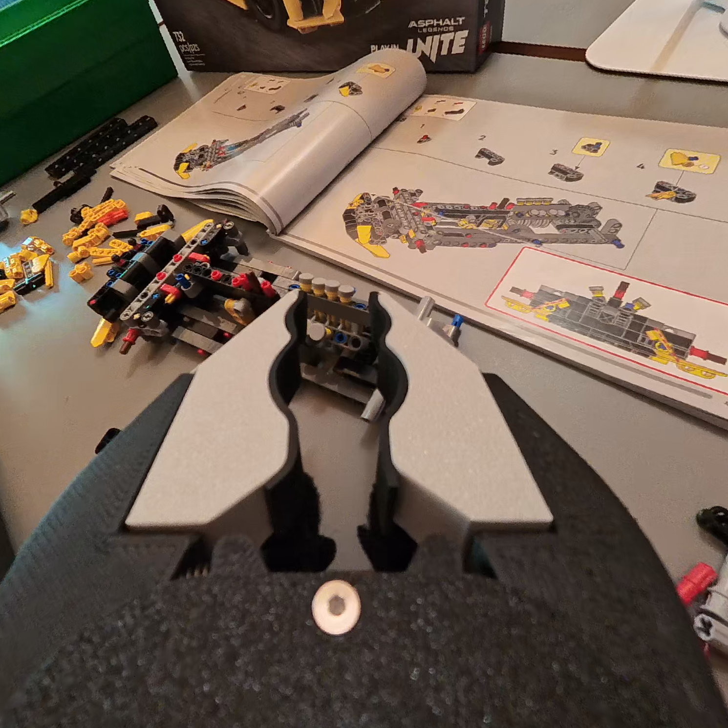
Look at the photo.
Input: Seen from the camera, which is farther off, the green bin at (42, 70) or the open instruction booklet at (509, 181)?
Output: green bin
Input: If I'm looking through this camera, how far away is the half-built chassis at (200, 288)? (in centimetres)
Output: 23.3
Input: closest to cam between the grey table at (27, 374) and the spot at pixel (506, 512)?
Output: spot at pixel (506, 512)
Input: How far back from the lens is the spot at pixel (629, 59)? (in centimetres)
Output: 29.4
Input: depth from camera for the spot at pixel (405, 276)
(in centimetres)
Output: 23.1
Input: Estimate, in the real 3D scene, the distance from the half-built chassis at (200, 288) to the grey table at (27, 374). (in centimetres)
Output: 14.0
